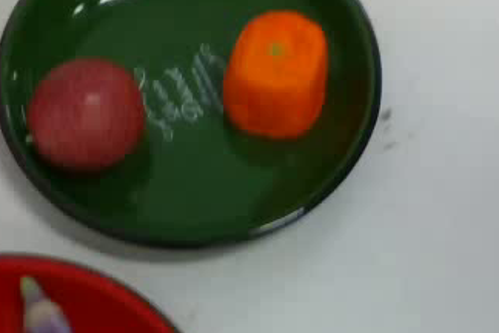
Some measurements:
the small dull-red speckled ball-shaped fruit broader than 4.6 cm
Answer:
yes
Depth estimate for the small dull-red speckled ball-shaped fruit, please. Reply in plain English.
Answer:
The distance between the lens and the small dull-red speckled ball-shaped fruit is 50.3 cm.
